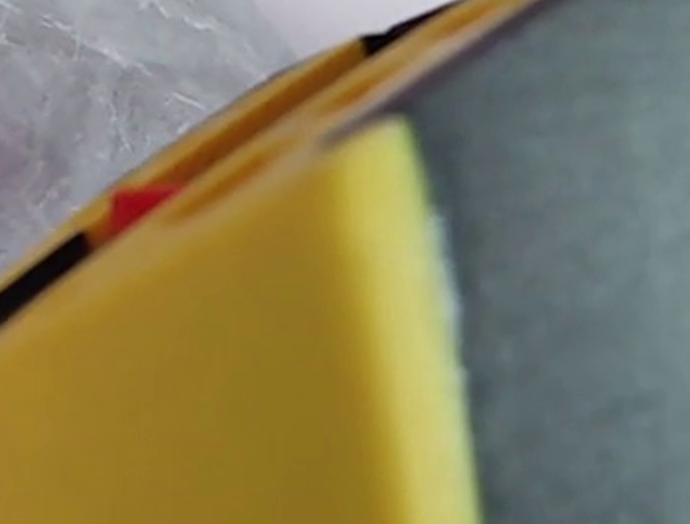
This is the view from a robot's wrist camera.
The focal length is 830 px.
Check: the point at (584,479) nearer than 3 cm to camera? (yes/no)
no
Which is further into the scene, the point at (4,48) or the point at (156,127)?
point at (156,127)
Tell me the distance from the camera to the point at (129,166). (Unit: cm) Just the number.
34
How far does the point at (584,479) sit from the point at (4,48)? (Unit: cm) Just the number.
33
